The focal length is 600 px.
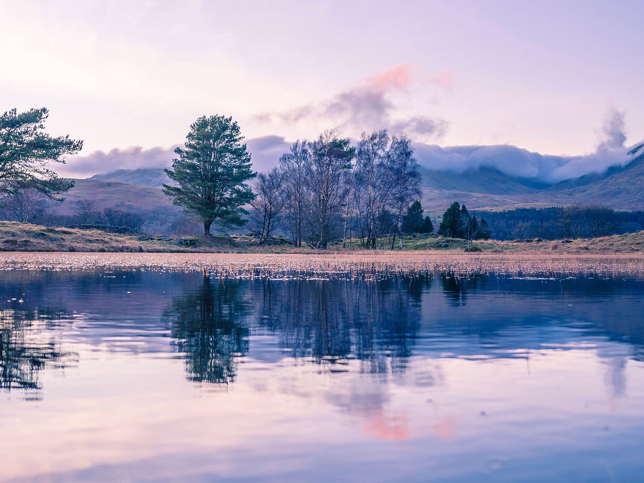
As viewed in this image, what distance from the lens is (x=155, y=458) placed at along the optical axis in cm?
484

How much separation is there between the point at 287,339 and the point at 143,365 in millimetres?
3000

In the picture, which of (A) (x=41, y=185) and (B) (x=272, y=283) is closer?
(B) (x=272, y=283)

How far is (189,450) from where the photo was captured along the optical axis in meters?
4.98

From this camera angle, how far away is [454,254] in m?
67.7

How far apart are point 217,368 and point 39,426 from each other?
2.80 m

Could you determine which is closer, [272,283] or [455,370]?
[455,370]

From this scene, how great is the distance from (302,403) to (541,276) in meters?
25.4

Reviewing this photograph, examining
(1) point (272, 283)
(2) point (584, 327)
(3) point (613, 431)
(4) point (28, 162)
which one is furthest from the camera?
(4) point (28, 162)

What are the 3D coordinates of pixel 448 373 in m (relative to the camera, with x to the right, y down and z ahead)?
(1.66, 1.74, 7.83)

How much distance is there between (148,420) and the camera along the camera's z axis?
579cm

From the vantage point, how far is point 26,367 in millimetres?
8129

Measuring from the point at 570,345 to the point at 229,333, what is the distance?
237 inches

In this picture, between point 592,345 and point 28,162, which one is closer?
point 592,345

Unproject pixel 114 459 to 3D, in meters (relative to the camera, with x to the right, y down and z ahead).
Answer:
(-1.66, 1.74, 4.81)

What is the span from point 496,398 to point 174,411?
348 cm

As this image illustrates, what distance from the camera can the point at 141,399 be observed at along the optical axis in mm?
6545

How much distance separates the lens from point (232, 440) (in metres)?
5.23

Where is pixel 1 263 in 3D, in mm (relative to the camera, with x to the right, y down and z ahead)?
(-19697, 1326, 36992)

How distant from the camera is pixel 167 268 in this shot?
34.8 meters

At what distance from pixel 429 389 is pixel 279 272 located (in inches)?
1020

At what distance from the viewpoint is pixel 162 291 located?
1954cm

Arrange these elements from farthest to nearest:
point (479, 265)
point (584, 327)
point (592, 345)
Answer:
point (479, 265)
point (584, 327)
point (592, 345)
